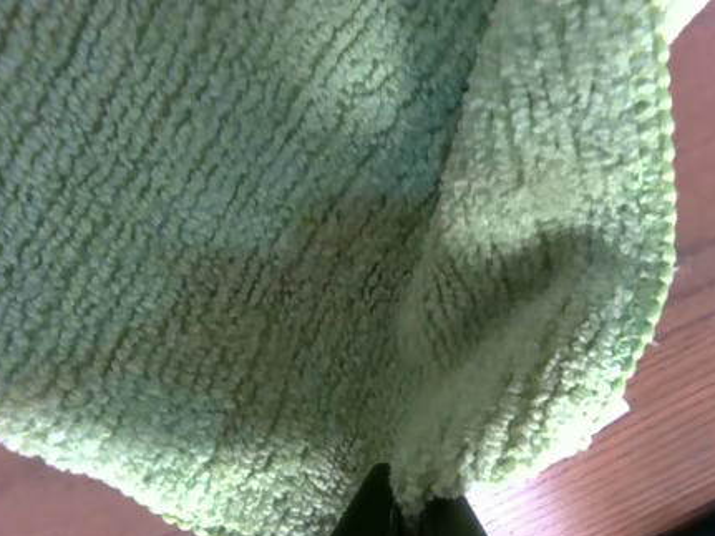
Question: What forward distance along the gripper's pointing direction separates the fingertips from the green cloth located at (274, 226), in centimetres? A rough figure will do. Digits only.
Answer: 2

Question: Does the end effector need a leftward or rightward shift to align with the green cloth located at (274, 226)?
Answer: left

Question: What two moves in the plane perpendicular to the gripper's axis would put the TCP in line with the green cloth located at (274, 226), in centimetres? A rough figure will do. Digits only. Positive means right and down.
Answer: [-2, -4]

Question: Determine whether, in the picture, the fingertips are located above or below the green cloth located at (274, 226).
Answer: below

